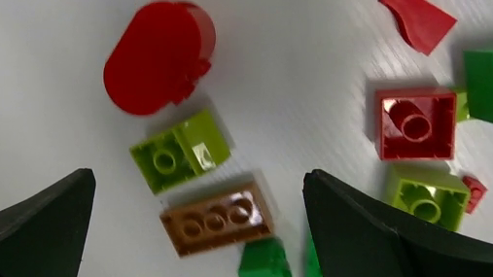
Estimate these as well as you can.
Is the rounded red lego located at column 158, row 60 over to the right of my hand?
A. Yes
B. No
B
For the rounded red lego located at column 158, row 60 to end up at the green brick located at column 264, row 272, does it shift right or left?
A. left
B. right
B
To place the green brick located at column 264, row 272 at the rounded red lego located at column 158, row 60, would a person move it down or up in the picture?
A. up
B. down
A
